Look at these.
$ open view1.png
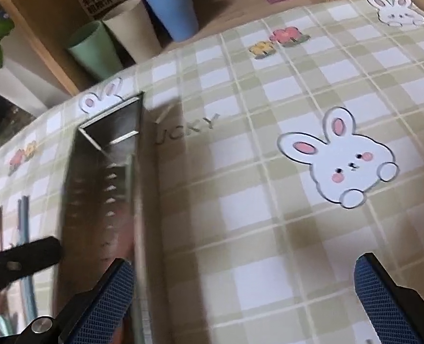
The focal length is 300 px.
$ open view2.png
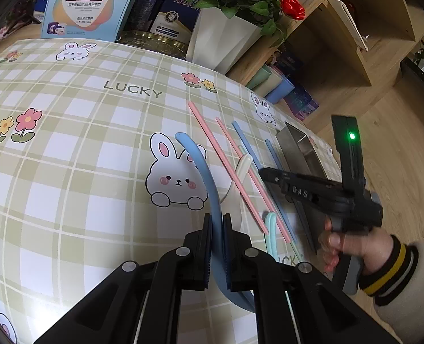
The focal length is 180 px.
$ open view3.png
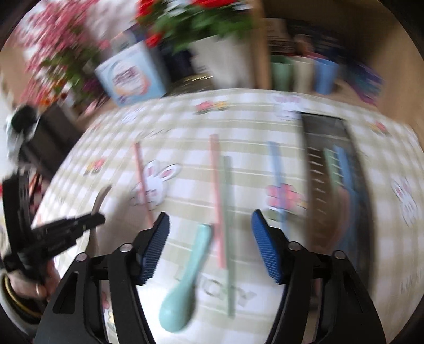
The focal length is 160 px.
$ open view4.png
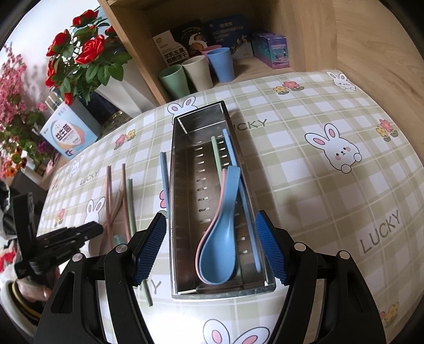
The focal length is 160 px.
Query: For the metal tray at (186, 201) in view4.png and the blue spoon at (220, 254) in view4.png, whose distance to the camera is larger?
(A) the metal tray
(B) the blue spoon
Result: (A) the metal tray
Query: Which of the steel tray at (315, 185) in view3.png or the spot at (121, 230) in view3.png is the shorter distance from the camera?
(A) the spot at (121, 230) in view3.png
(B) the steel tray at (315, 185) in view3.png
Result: (B) the steel tray at (315, 185) in view3.png
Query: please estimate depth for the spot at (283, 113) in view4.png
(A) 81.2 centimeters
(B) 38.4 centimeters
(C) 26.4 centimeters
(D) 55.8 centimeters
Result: (C) 26.4 centimeters
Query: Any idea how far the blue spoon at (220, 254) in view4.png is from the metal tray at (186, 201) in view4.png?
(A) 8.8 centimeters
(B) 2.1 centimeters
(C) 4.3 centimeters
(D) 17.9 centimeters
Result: (A) 8.8 centimeters
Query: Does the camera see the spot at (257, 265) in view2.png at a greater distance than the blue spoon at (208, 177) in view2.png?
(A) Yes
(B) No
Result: (B) No
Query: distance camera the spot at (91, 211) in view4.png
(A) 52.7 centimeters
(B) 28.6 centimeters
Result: (B) 28.6 centimeters
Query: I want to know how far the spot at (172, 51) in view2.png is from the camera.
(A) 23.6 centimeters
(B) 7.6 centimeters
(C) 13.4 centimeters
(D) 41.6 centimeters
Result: (D) 41.6 centimeters
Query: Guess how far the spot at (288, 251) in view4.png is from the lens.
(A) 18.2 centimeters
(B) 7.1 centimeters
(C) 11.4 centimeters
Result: (B) 7.1 centimeters
